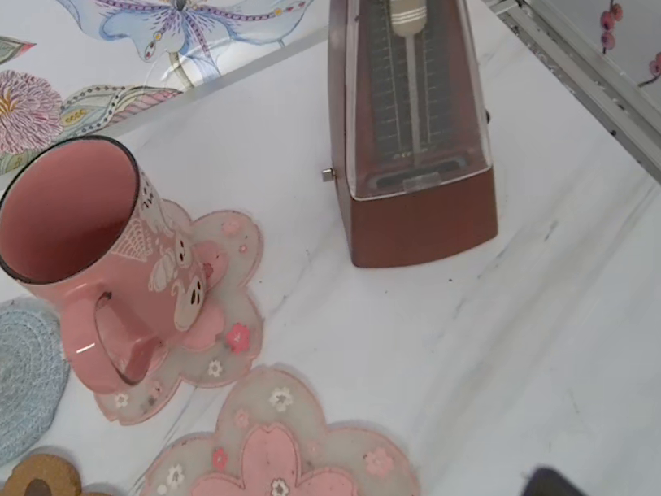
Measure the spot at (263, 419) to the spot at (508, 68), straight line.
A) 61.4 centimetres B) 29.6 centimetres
B

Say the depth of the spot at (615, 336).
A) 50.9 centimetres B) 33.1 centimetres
B

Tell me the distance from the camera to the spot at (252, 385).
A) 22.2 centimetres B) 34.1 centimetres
B

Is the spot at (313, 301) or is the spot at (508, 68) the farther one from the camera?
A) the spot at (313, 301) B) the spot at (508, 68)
B

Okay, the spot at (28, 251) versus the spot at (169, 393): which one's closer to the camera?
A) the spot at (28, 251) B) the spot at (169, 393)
A

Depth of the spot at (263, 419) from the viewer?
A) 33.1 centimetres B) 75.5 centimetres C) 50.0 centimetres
A

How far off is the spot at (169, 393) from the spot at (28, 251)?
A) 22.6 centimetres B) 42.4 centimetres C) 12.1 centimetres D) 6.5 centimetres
C

